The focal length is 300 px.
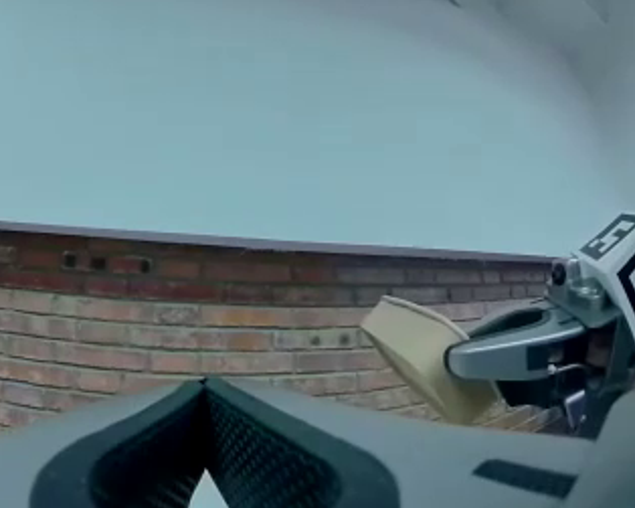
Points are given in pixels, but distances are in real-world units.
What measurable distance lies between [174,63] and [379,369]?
3.349 feet

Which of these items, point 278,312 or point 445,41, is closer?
point 278,312

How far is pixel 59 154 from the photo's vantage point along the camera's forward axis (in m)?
0.495

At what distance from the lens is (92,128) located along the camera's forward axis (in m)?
0.540

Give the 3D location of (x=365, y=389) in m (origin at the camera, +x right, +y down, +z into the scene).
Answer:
(0.146, 0.373, 0.865)

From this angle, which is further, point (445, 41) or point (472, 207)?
point (445, 41)

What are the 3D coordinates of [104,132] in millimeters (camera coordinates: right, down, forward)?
(-472, -290, 552)

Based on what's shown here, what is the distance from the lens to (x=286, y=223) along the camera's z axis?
70.6 cm

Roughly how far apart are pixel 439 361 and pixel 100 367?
2.287 ft

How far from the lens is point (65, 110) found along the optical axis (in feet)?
1.691

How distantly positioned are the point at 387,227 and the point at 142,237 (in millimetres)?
607

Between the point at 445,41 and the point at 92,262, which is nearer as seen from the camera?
the point at 92,262

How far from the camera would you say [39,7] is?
0.512m

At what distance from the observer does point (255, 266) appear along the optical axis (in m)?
0.798

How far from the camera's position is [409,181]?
2.983ft

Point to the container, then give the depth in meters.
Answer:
[413, 341], 0.281 meters

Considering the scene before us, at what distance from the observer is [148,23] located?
26.11 inches

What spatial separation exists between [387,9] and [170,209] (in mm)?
1259
